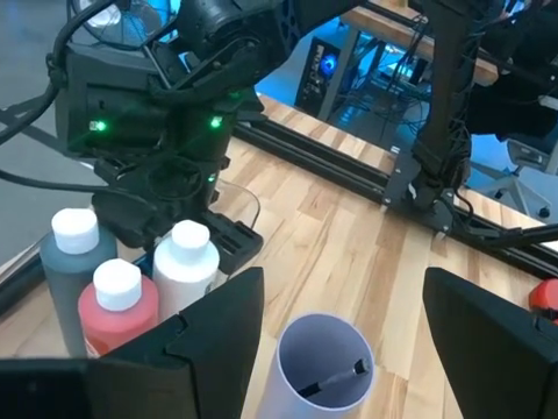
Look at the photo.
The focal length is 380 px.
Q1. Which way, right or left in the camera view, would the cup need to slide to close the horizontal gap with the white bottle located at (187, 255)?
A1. left

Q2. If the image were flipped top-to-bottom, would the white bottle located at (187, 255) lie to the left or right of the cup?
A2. left

